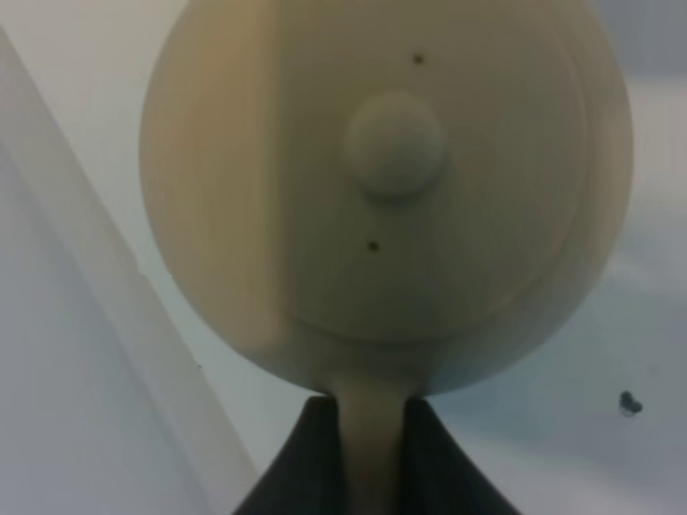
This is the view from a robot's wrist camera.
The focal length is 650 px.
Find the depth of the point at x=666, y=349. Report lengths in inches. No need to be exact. 8
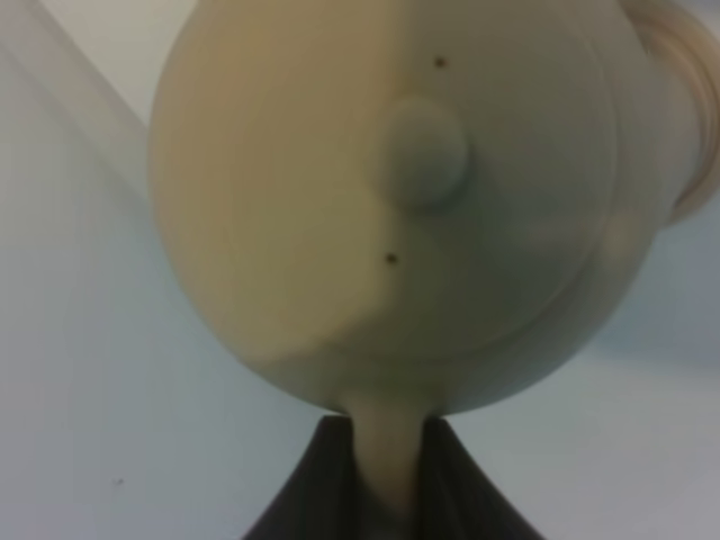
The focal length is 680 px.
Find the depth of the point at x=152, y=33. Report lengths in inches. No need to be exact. 12
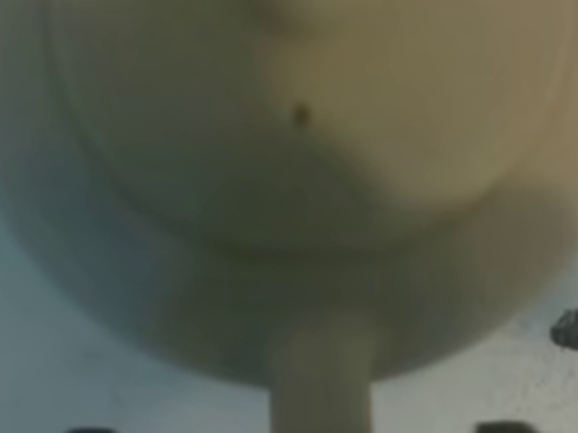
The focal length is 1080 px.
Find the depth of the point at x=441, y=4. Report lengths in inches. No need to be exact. 5
